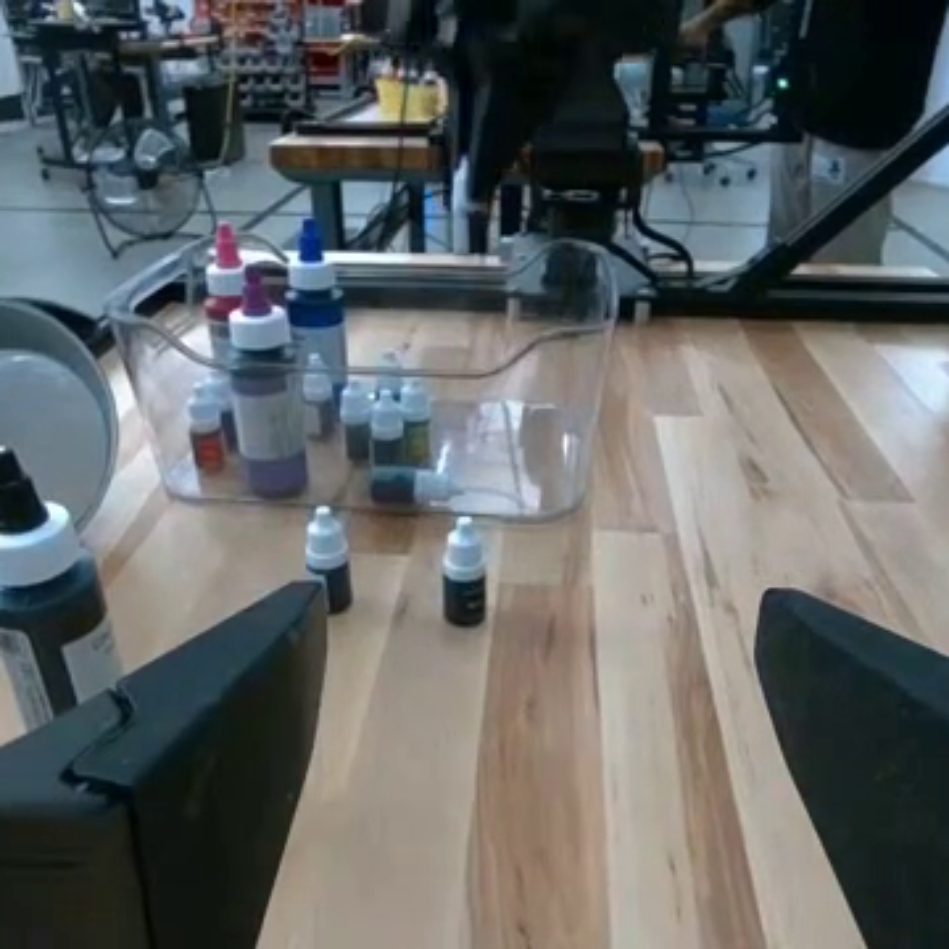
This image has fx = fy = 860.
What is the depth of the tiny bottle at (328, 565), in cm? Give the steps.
Real size: about 4.7 cm
Endpoints: (323, 507), (332, 612)
Size in the image = sqrt((332 - 323)^2 + (612 - 507)^2) = 105 px
Distance = focal length * real size / size in the image = 860 * 4.7 / 105 = 38.5 cm
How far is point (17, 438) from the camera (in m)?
0.379
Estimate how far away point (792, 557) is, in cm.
41.3
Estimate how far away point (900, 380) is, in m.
0.604
